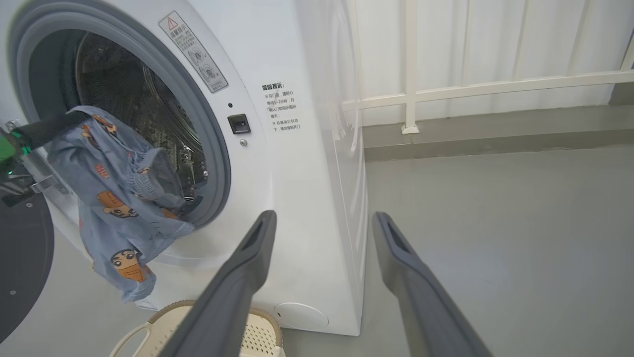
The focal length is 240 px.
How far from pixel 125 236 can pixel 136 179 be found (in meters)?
0.077

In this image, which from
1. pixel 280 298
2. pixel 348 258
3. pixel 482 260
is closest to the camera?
pixel 348 258

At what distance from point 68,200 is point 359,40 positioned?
0.813 m

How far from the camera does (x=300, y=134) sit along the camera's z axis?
0.221 metres

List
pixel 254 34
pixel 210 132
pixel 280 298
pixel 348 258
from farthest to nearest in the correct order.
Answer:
pixel 280 298 → pixel 348 258 → pixel 210 132 → pixel 254 34

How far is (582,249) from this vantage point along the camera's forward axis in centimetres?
46.1

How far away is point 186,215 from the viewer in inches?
13.48

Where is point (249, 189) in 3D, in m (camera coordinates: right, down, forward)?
(-0.080, 0.014, 0.293)

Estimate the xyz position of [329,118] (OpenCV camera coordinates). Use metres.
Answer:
(0.013, -0.059, 0.246)

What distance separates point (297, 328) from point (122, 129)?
0.420 m

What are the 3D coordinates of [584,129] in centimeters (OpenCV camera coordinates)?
(80.4, -14.6, 69.3)

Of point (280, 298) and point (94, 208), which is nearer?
point (94, 208)

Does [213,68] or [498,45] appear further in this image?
[498,45]

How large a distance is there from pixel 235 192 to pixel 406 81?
0.698 metres

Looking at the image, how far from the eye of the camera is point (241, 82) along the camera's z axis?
20.9cm

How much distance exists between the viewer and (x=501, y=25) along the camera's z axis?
674 millimetres

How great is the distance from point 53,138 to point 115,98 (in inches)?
10.46

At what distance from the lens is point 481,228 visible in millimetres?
562

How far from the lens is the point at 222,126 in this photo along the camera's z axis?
10.10 inches

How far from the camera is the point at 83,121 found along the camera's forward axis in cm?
26.7

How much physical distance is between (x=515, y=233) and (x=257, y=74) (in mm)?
626

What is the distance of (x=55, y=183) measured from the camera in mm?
393

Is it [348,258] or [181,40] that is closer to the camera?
[181,40]
